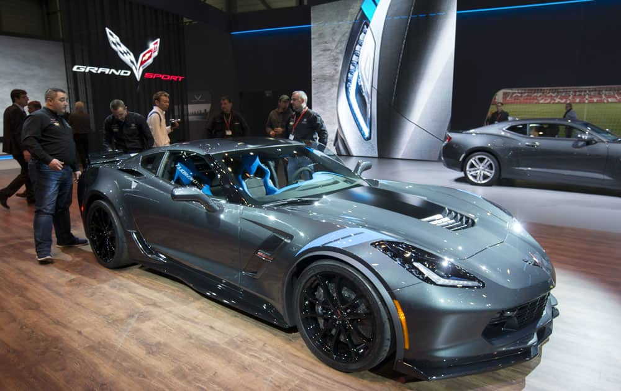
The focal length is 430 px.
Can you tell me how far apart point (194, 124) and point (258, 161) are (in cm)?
1213

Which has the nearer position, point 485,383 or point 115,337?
point 485,383

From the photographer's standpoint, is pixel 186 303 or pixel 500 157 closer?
pixel 186 303

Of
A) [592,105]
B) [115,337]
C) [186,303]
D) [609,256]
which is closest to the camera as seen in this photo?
[115,337]

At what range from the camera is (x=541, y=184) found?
7.36 m

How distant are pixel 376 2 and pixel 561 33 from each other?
4.20 m

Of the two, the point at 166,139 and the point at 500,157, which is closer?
the point at 166,139

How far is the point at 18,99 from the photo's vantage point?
19.1 feet

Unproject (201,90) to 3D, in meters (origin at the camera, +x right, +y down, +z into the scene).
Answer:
(-3.60, -3.48, 14.09)

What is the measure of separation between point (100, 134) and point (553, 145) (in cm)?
936

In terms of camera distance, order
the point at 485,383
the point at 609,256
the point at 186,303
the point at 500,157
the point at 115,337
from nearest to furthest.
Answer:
the point at 485,383 < the point at 115,337 < the point at 186,303 < the point at 609,256 < the point at 500,157

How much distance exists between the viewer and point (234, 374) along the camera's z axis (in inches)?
84.8

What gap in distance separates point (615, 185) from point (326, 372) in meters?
5.94

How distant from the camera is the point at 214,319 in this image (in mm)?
2740

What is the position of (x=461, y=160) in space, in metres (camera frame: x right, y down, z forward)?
(2.62, -0.61, 7.40)

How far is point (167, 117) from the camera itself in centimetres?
1191

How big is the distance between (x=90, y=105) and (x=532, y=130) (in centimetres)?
901

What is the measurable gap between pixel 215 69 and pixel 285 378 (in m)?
13.2

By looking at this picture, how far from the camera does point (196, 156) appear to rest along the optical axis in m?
3.10

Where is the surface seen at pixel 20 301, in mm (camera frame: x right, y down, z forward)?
(-2081, 759, 3057)

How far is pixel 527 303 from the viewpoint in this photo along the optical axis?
1.92 metres

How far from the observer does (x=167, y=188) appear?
3068 millimetres

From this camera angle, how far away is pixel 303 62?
1249 centimetres
